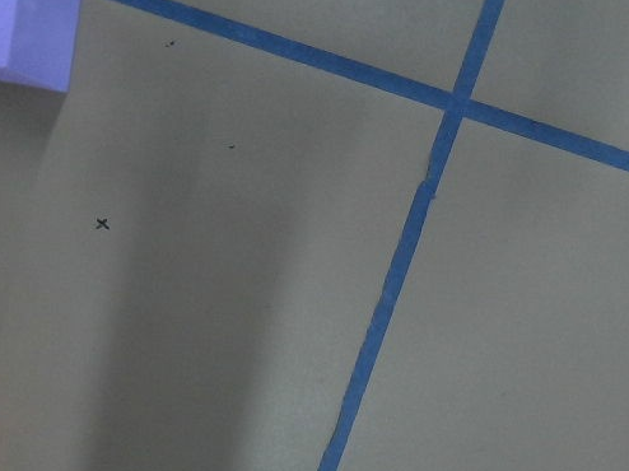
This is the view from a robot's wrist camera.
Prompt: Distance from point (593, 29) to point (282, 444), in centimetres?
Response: About 28.7 centimetres.

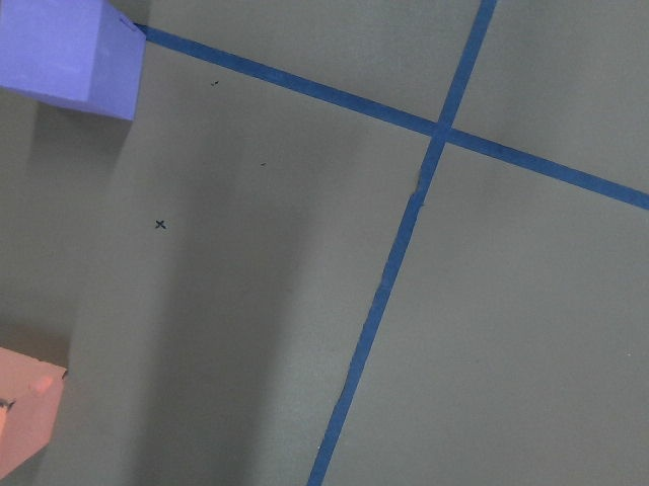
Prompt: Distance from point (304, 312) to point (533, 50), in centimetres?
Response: About 24.1 centimetres.

